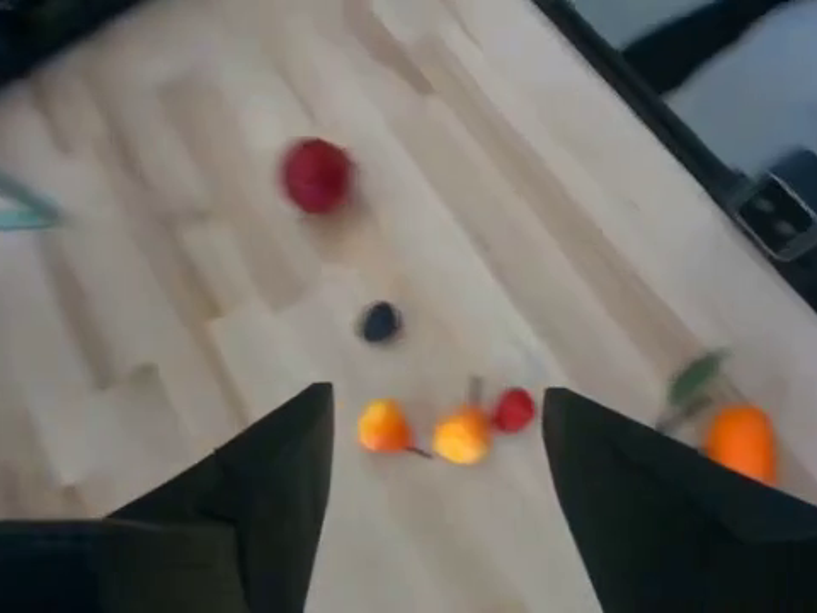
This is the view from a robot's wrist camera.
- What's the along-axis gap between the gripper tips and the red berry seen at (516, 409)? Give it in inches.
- Approximately 7 inches.
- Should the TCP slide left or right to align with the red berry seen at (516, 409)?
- Confirmed: right.
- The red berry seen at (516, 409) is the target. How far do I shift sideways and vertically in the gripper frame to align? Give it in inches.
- It's 2 inches to the right and 4 inches down in the gripper's frame.
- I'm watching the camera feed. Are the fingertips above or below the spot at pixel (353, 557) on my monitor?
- The fingertips appear above the spot at pixel (353, 557) in the camera image.
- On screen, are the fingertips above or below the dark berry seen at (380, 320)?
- The fingertips appear below the dark berry seen at (380, 320) in the photo.
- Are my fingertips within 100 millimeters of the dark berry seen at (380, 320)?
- No.
